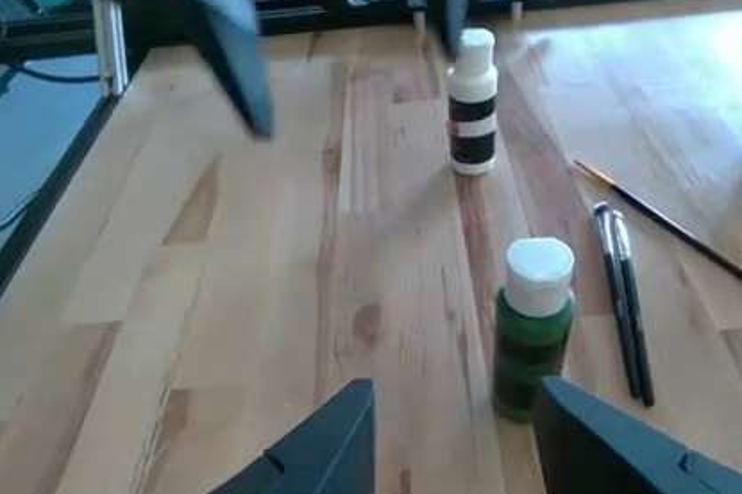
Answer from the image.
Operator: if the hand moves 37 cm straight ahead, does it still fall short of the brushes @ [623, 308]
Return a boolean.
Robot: False
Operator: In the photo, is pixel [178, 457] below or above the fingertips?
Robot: Below
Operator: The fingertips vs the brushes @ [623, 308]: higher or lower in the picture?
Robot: Lower
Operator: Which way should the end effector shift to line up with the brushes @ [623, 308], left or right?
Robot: right
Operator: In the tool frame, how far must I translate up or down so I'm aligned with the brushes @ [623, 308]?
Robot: Down: 6.7 cm
